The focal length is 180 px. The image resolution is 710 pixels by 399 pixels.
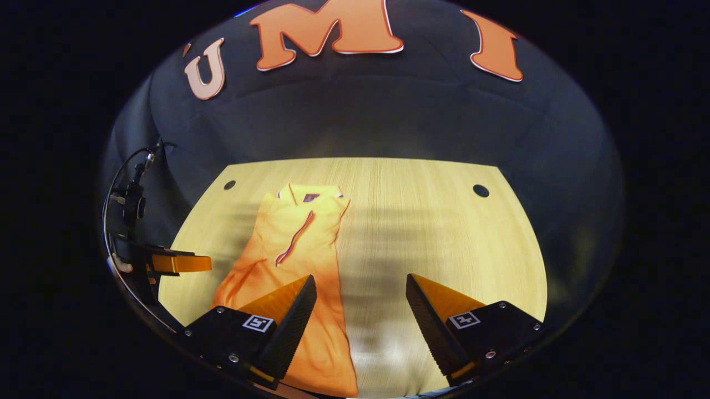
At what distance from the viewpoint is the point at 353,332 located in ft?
0.709

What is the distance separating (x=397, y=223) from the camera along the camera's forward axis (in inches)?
15.16

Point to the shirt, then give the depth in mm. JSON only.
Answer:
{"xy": [293, 260], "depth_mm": 315}

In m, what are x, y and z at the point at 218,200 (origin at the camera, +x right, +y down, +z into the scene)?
(-0.478, -0.014, 0.485)

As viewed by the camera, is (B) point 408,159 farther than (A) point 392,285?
Yes

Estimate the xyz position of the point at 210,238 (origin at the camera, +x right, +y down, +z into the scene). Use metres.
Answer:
(-0.414, 0.110, 0.371)

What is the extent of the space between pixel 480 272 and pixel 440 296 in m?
0.274

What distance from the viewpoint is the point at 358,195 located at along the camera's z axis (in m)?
0.456

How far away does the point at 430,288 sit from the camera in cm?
11.1

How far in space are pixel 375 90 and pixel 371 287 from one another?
47.4 centimetres

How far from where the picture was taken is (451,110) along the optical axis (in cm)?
34.2

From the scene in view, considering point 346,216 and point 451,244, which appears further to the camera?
point 346,216

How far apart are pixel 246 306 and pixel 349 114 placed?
0.481 metres

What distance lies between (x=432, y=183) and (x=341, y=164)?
29.0 cm

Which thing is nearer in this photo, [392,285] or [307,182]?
[392,285]

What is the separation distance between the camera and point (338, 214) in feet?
1.343

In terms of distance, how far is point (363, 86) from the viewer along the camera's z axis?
33.1cm

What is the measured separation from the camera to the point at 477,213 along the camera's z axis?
1.233 feet
